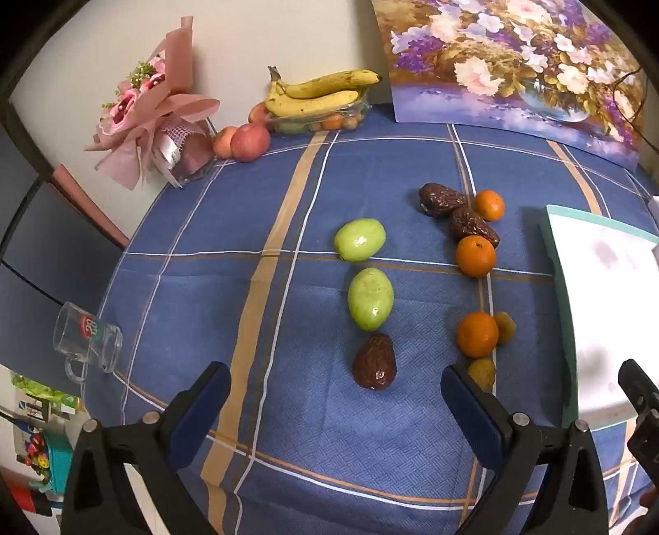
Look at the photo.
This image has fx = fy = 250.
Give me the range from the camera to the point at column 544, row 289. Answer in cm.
Roughly 18.2 cm.

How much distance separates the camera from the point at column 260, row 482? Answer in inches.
Roughly 6.6 in.

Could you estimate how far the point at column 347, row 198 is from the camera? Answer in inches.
Roughly 11.4 in.

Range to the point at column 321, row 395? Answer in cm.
Roughly 19.7 cm.

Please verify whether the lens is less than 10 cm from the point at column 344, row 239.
No.

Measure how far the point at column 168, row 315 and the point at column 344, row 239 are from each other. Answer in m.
Roughly 0.246 m.

